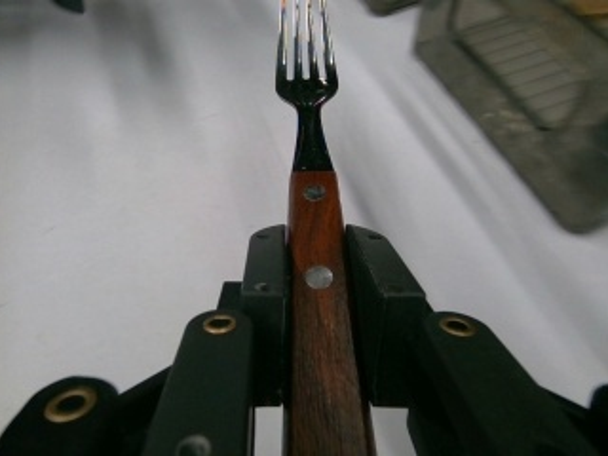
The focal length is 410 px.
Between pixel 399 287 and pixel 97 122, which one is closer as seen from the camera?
pixel 399 287

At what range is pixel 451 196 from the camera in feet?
0.67

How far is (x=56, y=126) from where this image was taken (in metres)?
0.24

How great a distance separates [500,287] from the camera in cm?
18.0

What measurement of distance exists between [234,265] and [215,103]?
0.11 m

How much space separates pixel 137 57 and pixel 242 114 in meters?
0.10

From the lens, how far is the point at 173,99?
0.822 ft

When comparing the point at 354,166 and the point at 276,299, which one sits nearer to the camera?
the point at 276,299

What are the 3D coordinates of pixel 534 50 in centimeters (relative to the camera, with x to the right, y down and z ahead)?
(9.3, -7.2, 17.3)

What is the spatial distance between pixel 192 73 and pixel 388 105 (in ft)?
0.41

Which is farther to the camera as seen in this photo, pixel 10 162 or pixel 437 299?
pixel 10 162

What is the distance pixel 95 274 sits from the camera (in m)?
0.19

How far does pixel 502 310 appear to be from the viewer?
17.5 centimetres

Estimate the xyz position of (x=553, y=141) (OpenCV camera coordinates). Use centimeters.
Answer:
(10.5, -3.7, 18.2)

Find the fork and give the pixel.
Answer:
(314, 204)

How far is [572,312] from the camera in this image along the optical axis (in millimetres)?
174

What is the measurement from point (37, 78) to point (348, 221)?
0.24 m

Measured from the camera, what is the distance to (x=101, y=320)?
0.18m
